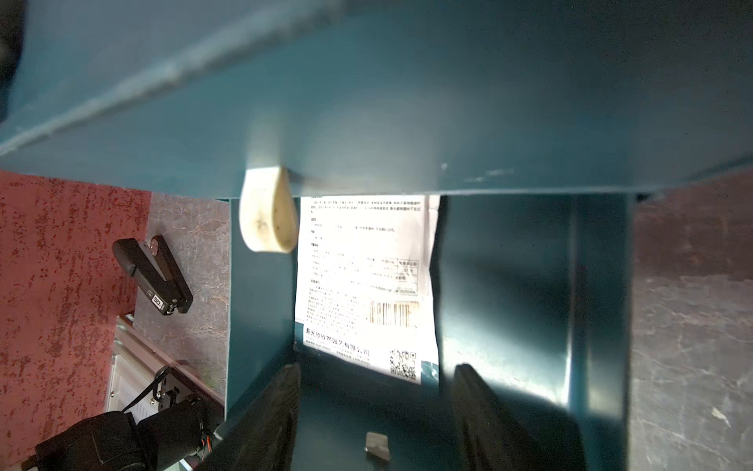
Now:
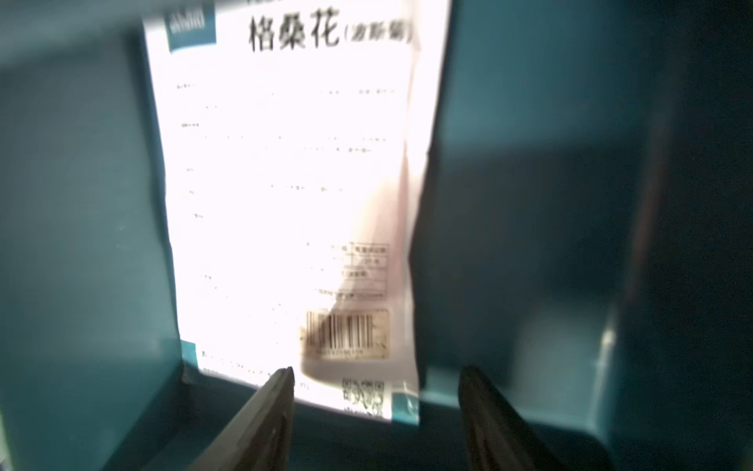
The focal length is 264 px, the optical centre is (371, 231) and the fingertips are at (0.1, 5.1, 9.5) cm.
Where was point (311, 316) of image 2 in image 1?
[373, 303]
